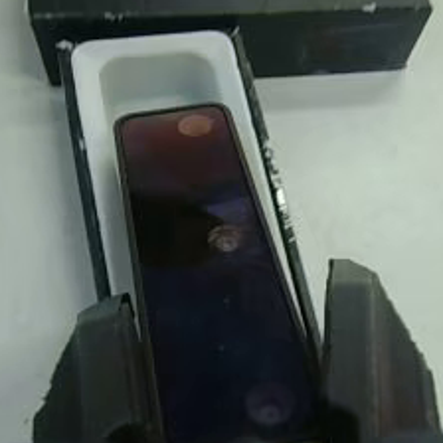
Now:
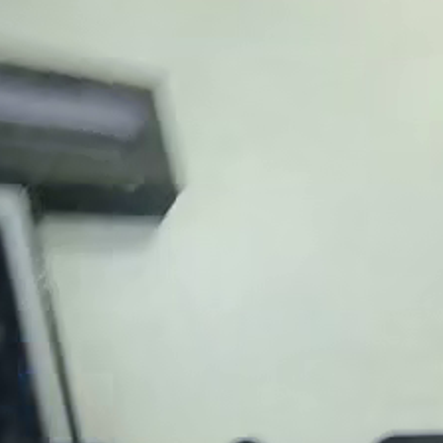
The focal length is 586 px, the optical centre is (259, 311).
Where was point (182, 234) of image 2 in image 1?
[428, 83]
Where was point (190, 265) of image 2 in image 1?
[441, 122]
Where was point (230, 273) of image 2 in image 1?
out of view
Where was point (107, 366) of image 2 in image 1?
[341, 251]
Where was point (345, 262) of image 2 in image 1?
out of view
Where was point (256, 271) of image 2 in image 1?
out of view
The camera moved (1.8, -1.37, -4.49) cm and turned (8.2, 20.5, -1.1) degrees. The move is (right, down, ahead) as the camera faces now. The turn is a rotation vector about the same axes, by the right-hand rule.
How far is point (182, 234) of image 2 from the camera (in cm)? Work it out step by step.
In image 1: (428, 83)
Lens distortion: small
Without the rotation = (428, 83) rotated by (-8.2, -20.5, 1.1) degrees = (214, 183)
Parallax in y = 183 − 234 = -51 px
Pixels from centre = 183 − 311 = -128 px
Depth = (focal length × move down − pixels from centre × move ahead) / parallax = (586 × (-1.37) − (-128) × (-4.49)) / (-51) = (-802.82 − 574.72) / (-51) = -1377.54 / (-51) = 27.0 cm
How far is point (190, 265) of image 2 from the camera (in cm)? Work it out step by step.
In image 1: (441, 122)
Lens distortion: small
Without the rotation = (441, 122) rotated by (-8.2, -20.5, 1.1) degrees = (226, 219)
Parallax in y = 219 − 265 = -46 px
Pixels from centre = 219 − 311 = -92 px
Depth = (focal length × move down − pixels from centre × move ahead) / parallax = (586 × (-1.37) − (-92) × (-4.49)) / (-46) = (-802.82 − 413.08) / (-46) = -1215.9 / (-46) = 26.4 cm
